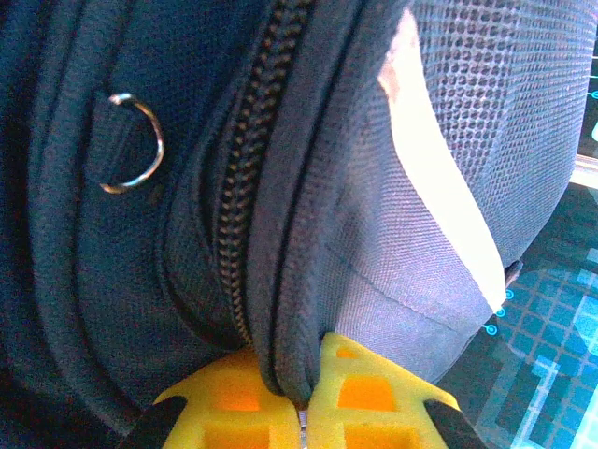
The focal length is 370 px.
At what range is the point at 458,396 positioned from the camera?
0.662m

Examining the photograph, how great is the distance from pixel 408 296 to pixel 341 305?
0.027m

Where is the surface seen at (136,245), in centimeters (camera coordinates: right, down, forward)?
(-2.9, 0.4, 6.5)

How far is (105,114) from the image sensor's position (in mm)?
55

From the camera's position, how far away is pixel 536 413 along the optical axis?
0.609 meters

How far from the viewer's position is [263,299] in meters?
0.060

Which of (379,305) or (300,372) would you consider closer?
(300,372)

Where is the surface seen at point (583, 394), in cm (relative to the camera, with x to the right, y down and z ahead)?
(46.8, 28.0, 59.2)

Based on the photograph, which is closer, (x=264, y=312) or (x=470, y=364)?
(x=264, y=312)

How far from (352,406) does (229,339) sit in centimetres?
2.8

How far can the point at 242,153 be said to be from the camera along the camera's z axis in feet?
0.180

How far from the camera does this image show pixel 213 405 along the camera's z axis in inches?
2.38

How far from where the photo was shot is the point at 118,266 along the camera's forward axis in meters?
0.066

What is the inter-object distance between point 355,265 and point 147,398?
56mm

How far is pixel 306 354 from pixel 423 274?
5.1cm

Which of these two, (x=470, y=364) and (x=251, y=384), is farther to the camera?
(x=470, y=364)

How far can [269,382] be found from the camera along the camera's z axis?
6.7 cm

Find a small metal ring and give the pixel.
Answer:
(131, 142)

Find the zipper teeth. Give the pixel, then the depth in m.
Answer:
[250, 188], 0.056 m
